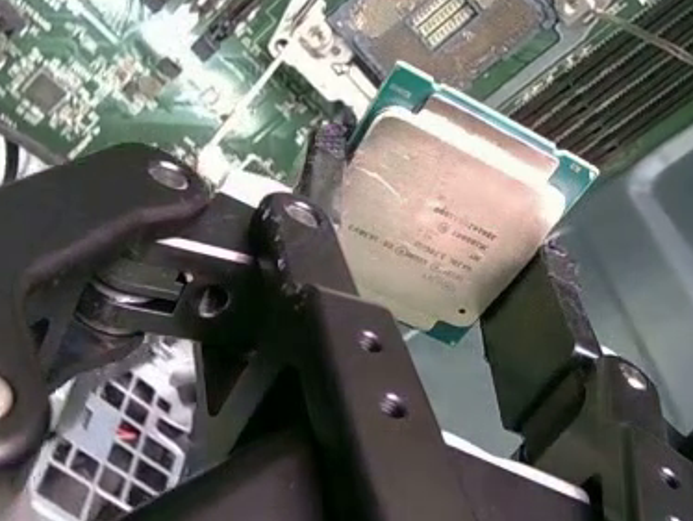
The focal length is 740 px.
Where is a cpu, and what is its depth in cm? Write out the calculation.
Position in the image: (460, 217)
Opposite edges: (348, 158), (528, 261)
Span in pixels = sqrt((528 - 348)^2 + (261 - 158)^2) = 207 px
Physical span: about 4.3 cm
Depth = focal length * physical span / span in pixels = 740 * 4.3 / 207 = 15.4 cm
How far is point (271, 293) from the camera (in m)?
0.102
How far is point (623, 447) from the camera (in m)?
0.099
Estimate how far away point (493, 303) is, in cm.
15.9
